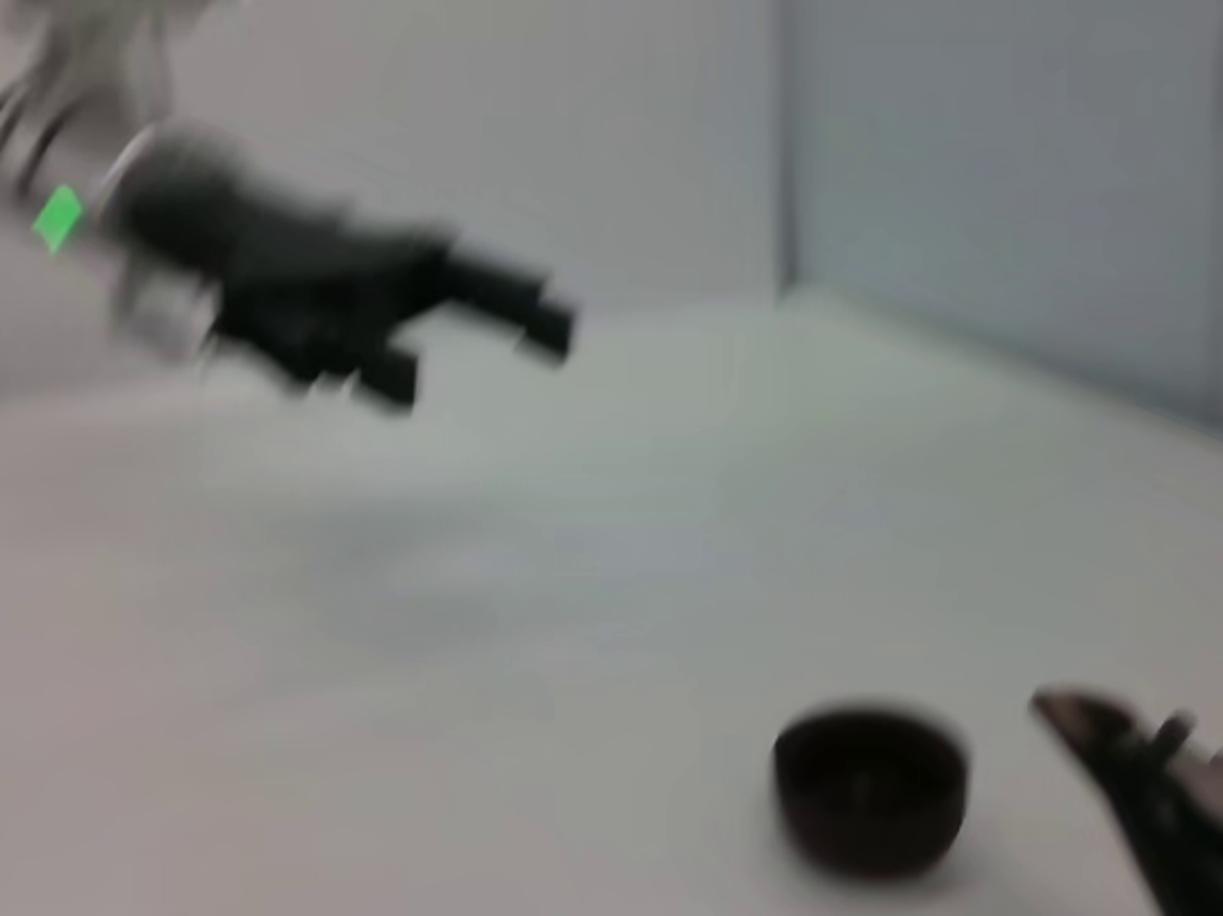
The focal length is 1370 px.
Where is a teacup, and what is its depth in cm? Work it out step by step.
Pixel: (871, 792)
Edges: (776, 793), (967, 793)
Span in pixels = 967 - 776 = 191 px
True span ≈ 4.8 cm
Depth = focal length * true span / span in pixels = 1370 * 4.8 / 191 = 34.4 cm
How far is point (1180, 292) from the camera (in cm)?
69.9
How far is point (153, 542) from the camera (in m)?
0.566
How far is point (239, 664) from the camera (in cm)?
46.4
